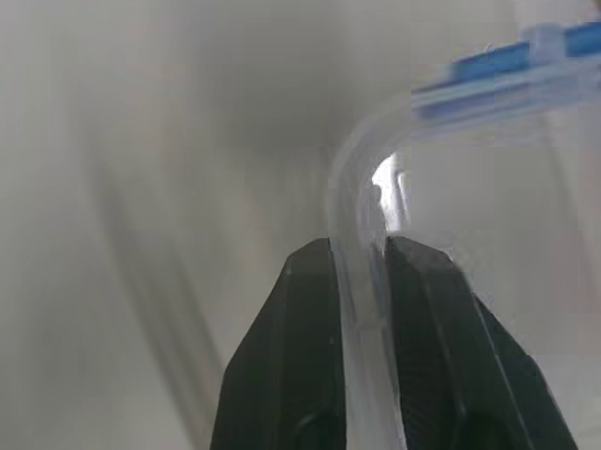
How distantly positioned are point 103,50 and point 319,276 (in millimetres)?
80

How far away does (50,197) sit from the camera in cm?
11.2

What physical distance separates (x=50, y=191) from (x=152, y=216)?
22 mm

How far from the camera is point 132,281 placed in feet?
0.387

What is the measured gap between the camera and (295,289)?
7.5 centimetres

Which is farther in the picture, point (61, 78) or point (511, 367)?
point (61, 78)

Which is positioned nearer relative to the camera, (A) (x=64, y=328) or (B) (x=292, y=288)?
(B) (x=292, y=288)

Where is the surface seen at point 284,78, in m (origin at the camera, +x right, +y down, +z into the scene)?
(-0.004, -0.039, 0.135)

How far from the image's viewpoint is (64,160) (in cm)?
11.4

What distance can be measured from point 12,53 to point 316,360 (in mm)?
95

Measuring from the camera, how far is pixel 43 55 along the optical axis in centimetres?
11.3

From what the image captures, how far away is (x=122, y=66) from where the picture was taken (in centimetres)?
12.0

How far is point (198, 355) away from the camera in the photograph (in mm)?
123

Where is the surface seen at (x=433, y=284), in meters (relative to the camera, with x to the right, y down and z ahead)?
(0.019, 0.009, 0.074)

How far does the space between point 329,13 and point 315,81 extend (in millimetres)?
22

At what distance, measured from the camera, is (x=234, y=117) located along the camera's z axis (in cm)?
13.0

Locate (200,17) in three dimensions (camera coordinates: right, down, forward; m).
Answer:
(-0.025, -0.052, 0.128)

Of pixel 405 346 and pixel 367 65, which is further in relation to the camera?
pixel 367 65

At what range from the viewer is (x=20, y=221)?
0.109m

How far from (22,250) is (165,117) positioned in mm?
43
